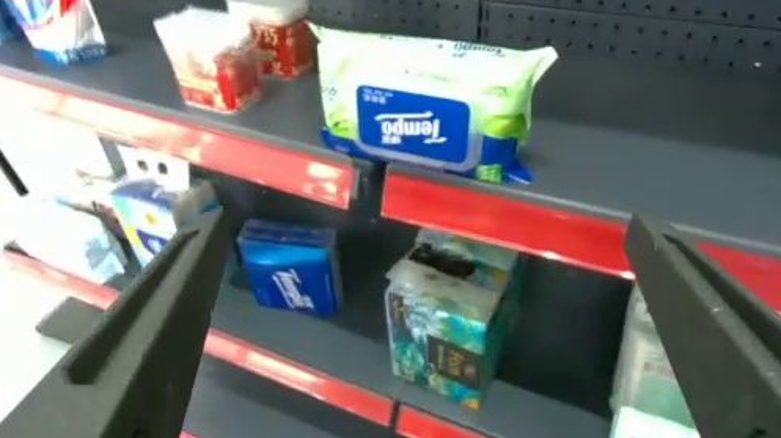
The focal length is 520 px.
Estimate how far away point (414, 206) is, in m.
0.445
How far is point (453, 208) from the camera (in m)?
0.434
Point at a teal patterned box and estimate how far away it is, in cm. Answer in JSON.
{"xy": [453, 281], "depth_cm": 60.8}
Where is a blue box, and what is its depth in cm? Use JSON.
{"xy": [289, 251], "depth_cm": 72.6}
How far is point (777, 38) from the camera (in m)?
0.512
